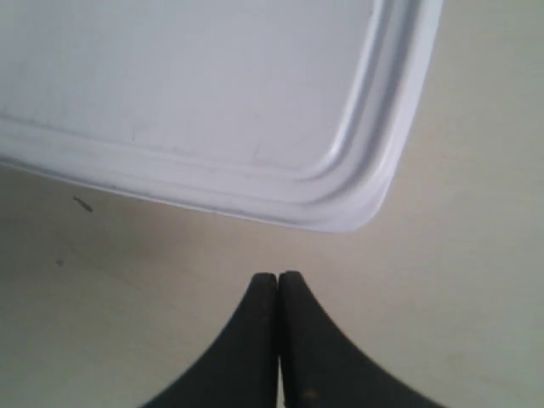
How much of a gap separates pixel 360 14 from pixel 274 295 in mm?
83

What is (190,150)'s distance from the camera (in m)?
0.131

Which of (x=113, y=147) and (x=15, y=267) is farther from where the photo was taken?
(x=15, y=267)

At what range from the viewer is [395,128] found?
4.49 inches

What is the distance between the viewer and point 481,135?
16.6 centimetres

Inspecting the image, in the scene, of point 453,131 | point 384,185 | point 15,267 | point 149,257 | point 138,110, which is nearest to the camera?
point 384,185

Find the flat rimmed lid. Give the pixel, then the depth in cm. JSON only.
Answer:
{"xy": [171, 76], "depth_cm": 13.7}

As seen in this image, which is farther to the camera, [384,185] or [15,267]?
[15,267]

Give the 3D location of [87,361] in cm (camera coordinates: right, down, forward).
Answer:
(-8.9, 8.4, 20.5)

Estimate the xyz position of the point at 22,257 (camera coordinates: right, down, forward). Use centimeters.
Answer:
(-13.2, 3.7, 22.5)

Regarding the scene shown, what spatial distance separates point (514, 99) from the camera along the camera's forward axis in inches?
6.44

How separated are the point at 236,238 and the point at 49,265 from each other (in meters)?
0.104

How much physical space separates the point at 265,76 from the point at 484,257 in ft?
0.352

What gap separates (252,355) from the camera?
0.250 ft

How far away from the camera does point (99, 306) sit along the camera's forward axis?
20.7 centimetres

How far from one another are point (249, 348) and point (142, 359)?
0.458ft

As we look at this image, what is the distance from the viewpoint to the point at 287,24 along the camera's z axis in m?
0.128

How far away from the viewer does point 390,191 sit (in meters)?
0.173
